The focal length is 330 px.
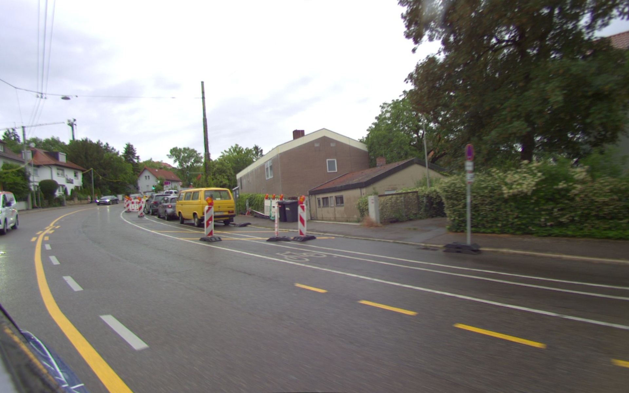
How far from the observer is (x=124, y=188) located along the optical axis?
240ft

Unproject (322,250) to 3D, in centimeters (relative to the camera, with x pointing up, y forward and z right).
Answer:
(-160, 983, 39)

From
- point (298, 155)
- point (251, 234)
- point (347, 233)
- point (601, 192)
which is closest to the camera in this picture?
point (601, 192)

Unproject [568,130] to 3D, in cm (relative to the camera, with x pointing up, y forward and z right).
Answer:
(183, 955, 757)

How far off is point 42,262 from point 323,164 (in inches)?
1187

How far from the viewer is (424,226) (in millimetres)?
13756

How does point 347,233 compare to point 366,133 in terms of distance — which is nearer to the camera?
point 347,233

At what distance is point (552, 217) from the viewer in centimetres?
893

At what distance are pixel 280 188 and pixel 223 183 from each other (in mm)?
37067

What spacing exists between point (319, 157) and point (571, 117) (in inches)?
1111

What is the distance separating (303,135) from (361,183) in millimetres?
15047

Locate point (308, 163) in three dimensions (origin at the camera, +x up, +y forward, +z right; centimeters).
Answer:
(348, 3630, -14)

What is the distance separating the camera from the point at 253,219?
19530mm

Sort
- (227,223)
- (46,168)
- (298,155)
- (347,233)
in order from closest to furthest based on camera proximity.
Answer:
(347,233) < (227,223) < (298,155) < (46,168)

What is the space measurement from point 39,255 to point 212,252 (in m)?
5.02

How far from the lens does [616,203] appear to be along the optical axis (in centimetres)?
800

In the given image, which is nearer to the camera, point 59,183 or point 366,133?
point 366,133

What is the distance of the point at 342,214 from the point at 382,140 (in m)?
12.1

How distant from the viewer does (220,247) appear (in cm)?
1089

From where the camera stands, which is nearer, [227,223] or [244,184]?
[227,223]

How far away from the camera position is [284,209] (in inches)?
639

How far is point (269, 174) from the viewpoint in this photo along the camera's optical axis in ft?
141

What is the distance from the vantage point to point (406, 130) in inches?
1469
